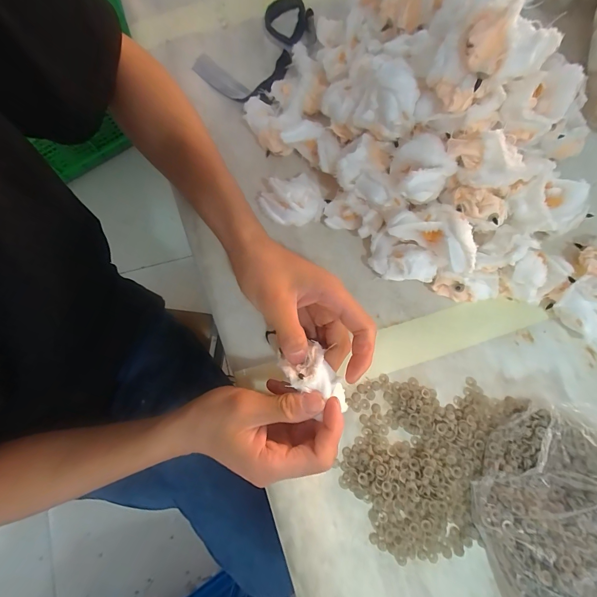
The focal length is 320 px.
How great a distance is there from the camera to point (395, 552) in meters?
0.287

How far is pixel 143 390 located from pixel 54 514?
0.869 metres

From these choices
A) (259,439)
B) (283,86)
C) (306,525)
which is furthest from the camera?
(283,86)

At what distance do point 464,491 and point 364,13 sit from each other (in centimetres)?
47.3

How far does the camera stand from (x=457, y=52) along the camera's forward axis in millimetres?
240

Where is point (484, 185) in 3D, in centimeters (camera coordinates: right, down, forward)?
(16.4, -9.9, 28.3)

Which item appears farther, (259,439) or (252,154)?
(252,154)

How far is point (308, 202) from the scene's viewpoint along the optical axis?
12.95 inches

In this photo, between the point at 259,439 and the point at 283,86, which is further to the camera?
the point at 283,86

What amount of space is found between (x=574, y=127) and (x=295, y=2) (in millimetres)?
346

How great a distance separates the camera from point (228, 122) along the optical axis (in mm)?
376

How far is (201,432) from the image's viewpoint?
0.253 meters

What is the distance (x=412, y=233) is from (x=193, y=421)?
0.246 meters

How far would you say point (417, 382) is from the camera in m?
0.319

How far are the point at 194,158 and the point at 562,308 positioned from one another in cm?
38.5

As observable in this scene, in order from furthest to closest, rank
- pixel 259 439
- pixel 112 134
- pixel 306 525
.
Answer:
pixel 112 134 > pixel 306 525 > pixel 259 439

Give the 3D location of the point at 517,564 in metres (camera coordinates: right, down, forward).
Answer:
(0.181, 0.219, 0.264)

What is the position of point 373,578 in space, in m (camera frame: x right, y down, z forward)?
(0.067, 0.251, 0.287)

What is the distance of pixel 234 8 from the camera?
388mm

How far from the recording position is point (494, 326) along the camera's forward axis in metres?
0.333

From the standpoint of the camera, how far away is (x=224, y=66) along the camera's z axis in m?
0.380

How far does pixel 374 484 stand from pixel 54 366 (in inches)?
13.60

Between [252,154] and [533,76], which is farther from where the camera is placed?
[252,154]
